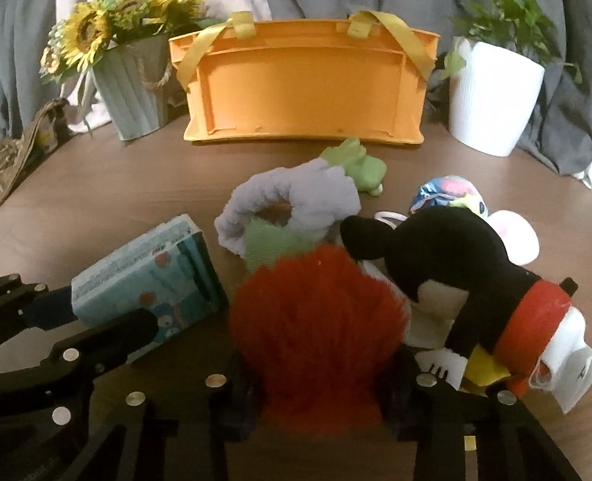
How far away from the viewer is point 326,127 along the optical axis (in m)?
0.296

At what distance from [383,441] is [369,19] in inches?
12.31

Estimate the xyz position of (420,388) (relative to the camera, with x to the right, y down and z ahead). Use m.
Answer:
(0.034, 0.041, 0.063)

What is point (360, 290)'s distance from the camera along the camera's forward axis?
0.081 m

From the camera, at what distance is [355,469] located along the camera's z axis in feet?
0.279

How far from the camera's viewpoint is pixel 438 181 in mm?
173

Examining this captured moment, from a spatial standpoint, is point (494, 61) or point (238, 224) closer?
point (238, 224)

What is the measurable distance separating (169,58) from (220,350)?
0.432 m

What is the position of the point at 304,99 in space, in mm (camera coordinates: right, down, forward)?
(7, -154, 276)

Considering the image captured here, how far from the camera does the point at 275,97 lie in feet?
0.910

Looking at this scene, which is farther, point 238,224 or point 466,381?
point 238,224

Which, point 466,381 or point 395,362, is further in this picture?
point 466,381

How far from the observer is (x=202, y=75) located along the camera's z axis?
0.256 metres

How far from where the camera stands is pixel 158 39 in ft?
0.973

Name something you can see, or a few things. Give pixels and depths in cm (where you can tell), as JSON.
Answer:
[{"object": "red fluffy toy", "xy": [320, 332], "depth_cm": 7.5}, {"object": "green toy", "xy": [357, 164], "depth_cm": 20.3}, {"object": "orange basket", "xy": [307, 87], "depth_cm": 26.6}, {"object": "white plant pot", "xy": [492, 96], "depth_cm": 24.9}, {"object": "purple fluffy band", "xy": [293, 205]}, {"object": "sunflower pot", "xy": [130, 83], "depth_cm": 31.4}]

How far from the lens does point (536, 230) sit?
0.620 ft

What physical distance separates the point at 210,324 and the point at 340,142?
9.49 inches

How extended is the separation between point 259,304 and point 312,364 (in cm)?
2.5
